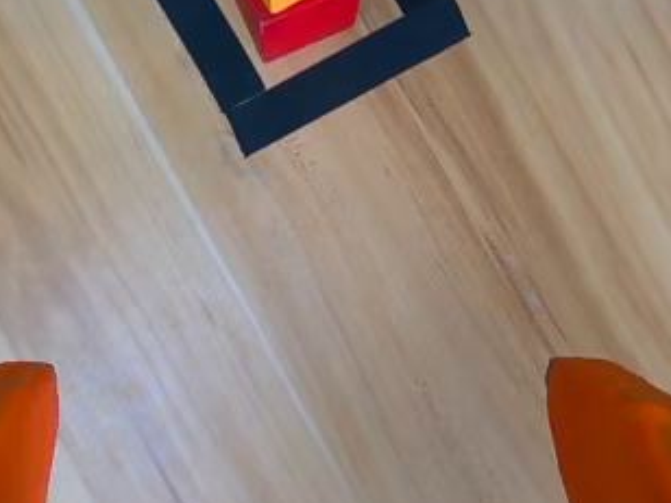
<question>Say the depth of pixel (606, 5).</question>
<answer>Maybe 36.0cm.</answer>
<question>Guess how far pixel (382, 301) is from the lens.</question>
<answer>I'd estimate 34.0cm.</answer>
<question>distance camera pixel (293, 364)</question>
<answer>Roughly 33.5cm from the viewpoint.</answer>
<question>Depth of pixel (306, 149) from the viewer?</question>
<answer>It's roughly 34.6cm from the lens.</answer>
